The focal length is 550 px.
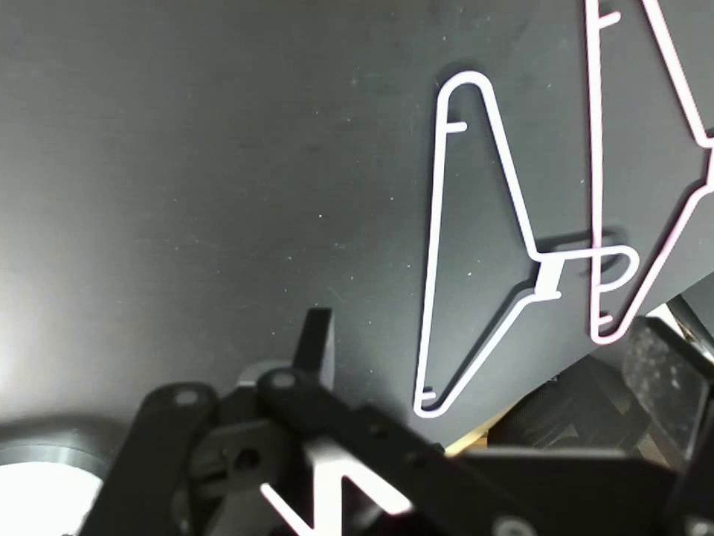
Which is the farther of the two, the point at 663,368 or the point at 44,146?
the point at 44,146

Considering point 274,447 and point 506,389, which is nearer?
point 274,447

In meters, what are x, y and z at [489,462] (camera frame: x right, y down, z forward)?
(0.023, 0.033, 0.093)

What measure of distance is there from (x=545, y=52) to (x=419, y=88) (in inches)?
3.52

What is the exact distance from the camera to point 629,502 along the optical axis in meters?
0.084

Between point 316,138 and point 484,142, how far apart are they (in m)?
0.125

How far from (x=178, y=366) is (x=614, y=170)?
414 mm

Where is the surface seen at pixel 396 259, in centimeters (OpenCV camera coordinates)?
(3.3, -0.7, 46.1)

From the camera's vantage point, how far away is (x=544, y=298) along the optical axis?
20.61 inches

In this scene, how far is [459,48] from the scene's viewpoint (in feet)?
1.176

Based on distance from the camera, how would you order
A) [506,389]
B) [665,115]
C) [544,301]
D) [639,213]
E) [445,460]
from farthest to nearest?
[506,389]
[544,301]
[639,213]
[665,115]
[445,460]

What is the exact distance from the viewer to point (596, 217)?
469mm

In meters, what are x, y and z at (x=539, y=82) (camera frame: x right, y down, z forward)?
(0.129, -0.131, 0.380)

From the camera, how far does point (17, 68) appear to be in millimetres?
327

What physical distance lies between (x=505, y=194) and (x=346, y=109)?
0.495 feet

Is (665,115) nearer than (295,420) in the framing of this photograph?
No

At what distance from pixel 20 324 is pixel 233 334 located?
16.2 centimetres

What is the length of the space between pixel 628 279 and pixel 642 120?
17.8cm

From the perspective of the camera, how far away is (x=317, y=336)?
5.47 inches

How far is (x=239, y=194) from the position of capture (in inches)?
15.79

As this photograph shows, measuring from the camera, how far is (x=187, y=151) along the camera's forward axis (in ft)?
1.231

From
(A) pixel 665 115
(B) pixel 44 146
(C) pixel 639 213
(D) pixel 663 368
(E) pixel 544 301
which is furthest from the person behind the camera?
(E) pixel 544 301

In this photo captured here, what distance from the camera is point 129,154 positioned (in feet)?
1.213
